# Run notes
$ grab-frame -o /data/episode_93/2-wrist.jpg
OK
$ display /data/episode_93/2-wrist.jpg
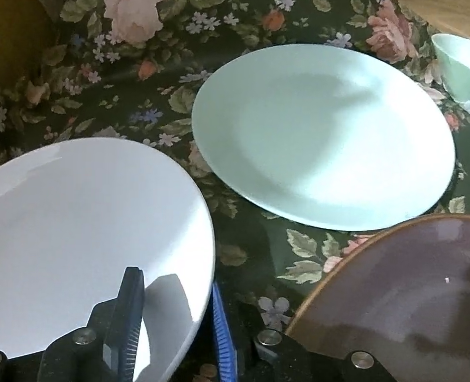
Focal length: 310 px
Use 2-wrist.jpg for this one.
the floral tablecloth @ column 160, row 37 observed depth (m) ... 0.244
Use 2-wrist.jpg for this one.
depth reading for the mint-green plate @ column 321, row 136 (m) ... 0.204
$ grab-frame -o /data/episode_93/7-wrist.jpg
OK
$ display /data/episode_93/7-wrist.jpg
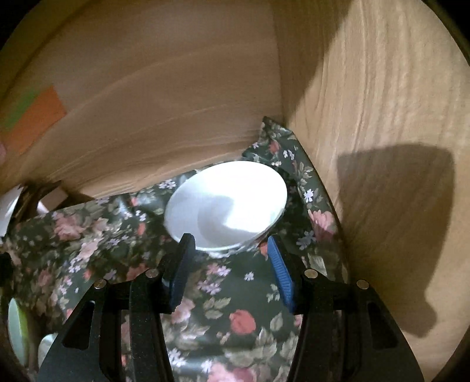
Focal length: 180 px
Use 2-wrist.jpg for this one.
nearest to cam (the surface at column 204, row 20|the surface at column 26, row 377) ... surface at column 26, row 377
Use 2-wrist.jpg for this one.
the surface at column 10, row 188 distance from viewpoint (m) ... 0.170
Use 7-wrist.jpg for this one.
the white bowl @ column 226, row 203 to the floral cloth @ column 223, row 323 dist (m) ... 0.160
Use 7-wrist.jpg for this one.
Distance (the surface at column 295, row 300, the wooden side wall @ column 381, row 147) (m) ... 0.100
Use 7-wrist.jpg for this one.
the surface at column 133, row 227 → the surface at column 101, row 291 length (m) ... 0.235
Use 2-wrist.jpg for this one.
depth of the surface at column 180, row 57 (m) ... 0.264
